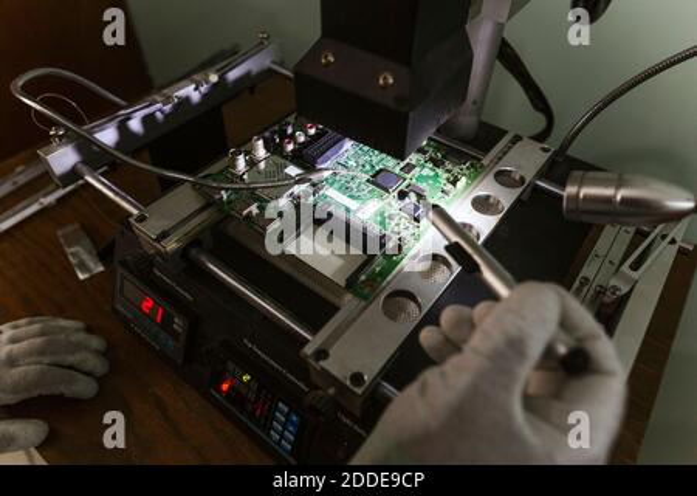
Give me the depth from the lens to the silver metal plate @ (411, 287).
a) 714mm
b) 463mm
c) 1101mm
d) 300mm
b
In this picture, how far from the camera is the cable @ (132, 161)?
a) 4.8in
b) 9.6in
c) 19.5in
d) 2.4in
c
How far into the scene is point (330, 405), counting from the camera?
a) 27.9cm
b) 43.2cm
b
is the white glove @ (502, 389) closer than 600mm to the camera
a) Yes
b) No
a
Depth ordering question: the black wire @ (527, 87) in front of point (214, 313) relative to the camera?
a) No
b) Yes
a
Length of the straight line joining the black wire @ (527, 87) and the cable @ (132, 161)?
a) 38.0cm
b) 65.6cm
a
